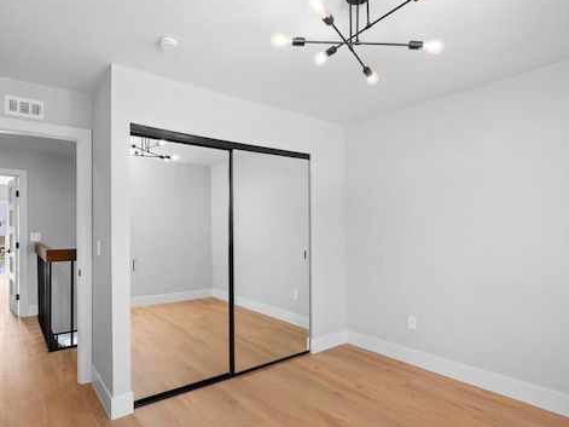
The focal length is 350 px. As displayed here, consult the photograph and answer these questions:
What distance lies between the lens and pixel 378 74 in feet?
9.19

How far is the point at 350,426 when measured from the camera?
238 centimetres

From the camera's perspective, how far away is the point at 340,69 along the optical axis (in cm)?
271

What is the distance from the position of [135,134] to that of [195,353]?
2003 millimetres

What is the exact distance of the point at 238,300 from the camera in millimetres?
3239

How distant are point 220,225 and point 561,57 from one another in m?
2.91

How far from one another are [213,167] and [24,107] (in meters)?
1.56

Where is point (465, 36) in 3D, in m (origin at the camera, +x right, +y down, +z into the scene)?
(1.14, -1.11, 2.29)

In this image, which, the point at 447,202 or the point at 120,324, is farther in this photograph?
the point at 447,202

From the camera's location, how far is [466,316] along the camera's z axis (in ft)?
10.2

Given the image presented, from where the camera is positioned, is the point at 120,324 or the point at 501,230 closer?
the point at 120,324

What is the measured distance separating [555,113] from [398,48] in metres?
1.33

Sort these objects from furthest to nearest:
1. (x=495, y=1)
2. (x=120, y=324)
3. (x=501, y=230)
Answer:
(x=501, y=230)
(x=120, y=324)
(x=495, y=1)

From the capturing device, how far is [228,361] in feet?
10.3

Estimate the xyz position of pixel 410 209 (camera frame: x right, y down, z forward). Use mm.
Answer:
(1250, -31, 3549)

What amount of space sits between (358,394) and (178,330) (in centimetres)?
163

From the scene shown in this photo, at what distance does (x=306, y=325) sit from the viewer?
3723mm

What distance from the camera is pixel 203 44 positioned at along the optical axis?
7.54ft

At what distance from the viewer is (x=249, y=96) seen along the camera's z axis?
126 inches

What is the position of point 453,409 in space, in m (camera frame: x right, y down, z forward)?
(1.27, 1.48, 2.63)

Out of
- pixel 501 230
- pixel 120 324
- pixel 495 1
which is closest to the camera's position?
pixel 495 1

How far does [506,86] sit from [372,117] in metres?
1.28

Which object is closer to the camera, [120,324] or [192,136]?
[120,324]
